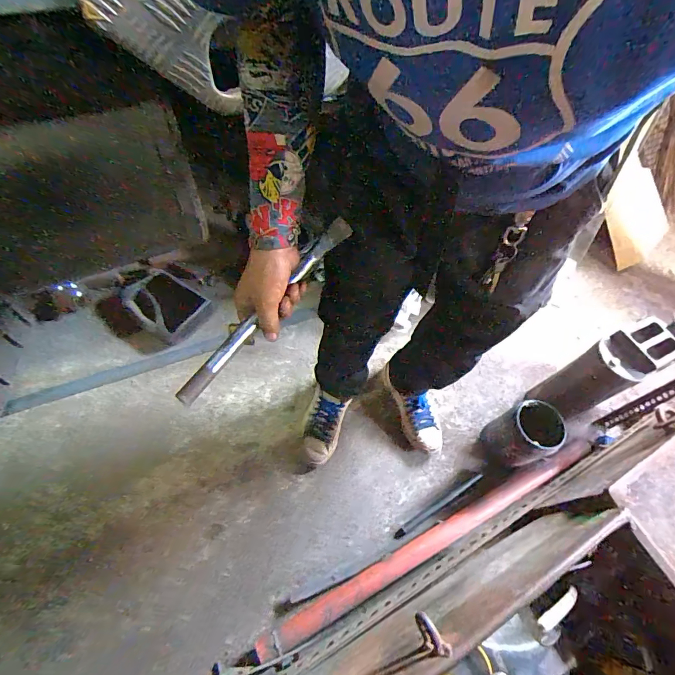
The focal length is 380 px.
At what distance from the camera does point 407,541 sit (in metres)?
0.943

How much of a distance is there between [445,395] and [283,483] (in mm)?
556

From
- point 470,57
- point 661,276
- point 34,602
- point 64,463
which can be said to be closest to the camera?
point 470,57

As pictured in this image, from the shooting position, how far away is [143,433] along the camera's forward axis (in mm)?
1109

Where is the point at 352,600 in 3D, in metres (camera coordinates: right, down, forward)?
(0.034, 0.605, 0.864)

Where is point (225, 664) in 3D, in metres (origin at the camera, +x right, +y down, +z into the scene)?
(-0.236, 0.692, 0.794)

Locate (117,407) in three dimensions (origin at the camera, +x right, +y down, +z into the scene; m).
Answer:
(-0.660, 0.210, 1.125)

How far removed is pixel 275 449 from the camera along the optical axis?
3.620 feet

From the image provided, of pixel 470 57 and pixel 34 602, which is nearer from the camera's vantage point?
pixel 470 57

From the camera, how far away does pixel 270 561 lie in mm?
939

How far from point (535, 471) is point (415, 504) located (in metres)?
0.354

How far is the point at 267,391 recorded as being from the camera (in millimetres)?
1121

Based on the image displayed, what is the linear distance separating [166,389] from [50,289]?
0.448 meters

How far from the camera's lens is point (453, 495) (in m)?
1.012

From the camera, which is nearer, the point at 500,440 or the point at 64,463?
the point at 64,463

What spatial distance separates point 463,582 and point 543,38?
0.465 m

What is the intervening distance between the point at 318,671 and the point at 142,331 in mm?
970

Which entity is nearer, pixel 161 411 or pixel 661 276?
pixel 161 411

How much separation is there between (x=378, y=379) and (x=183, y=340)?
62.8 centimetres

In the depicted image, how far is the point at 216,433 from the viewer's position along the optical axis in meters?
1.117

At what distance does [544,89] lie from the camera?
0.204 m

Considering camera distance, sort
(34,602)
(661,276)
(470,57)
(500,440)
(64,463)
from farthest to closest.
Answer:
(661,276) > (500,440) > (64,463) > (34,602) > (470,57)

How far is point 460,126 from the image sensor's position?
10.08 inches
